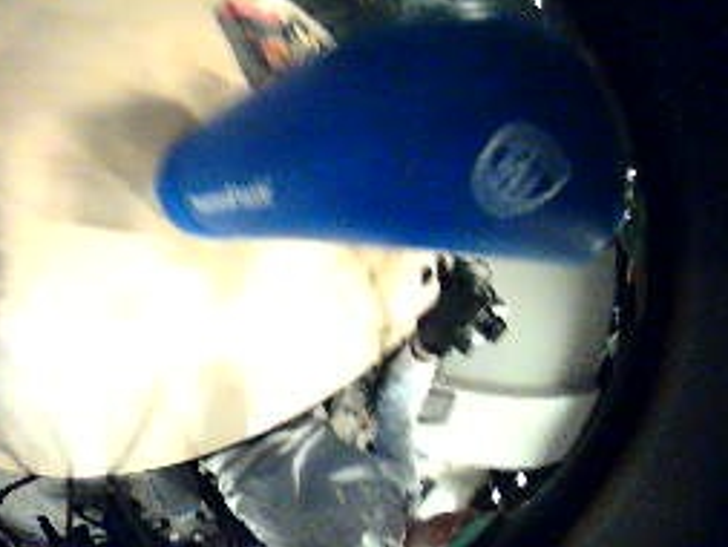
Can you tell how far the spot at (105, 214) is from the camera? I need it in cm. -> ~9.3cm
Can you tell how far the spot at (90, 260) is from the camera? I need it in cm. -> ~8.6cm
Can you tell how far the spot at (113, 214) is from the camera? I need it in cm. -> ~10.0cm
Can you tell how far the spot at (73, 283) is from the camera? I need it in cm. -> ~7.3cm
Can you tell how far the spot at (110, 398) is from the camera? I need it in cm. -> ~9.5cm
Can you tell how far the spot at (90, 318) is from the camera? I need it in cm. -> ~8.6cm
